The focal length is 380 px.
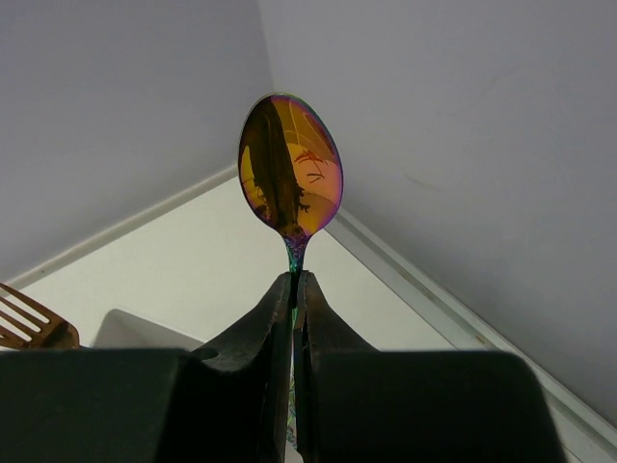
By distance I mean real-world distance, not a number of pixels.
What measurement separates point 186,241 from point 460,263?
1.018 feet

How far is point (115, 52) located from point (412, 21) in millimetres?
300

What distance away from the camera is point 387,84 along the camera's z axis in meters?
0.338

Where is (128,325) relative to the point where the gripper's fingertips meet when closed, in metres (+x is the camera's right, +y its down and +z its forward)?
(-0.110, 0.038, 0.090)

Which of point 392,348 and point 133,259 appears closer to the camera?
point 392,348

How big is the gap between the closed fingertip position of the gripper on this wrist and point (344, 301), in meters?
0.240

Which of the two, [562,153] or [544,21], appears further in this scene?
[562,153]

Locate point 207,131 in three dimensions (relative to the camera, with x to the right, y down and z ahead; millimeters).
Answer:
(-136, -136, 505)

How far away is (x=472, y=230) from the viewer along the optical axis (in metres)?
0.341

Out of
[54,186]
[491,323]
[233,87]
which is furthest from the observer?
[233,87]

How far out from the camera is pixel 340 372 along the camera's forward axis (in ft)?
0.106

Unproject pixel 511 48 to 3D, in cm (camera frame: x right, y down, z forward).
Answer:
(12.3, -11.4, 23.1)

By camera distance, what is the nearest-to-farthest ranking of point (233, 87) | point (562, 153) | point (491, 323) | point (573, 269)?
point (562, 153) < point (573, 269) < point (491, 323) < point (233, 87)

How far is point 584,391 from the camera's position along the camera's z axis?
314 millimetres

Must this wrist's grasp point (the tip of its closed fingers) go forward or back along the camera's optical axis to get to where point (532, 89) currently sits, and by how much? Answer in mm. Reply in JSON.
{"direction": "forward", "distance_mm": 84}

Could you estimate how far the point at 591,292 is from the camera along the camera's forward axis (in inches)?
10.69

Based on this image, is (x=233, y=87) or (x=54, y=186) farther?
(x=233, y=87)

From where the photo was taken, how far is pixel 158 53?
0.415m

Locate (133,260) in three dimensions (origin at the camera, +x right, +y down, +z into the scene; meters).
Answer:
(-0.209, 0.032, 0.449)

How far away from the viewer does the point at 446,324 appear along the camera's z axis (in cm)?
37.3

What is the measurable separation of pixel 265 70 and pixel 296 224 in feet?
1.435

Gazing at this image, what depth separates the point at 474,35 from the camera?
0.246 metres

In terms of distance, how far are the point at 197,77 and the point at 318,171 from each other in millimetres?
399

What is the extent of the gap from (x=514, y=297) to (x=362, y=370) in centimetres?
35.6

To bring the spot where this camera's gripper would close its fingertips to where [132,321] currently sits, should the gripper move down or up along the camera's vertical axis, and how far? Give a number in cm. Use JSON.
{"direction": "down", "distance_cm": 3.5}

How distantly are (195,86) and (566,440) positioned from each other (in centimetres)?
50.3

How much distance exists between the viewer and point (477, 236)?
0.340 meters
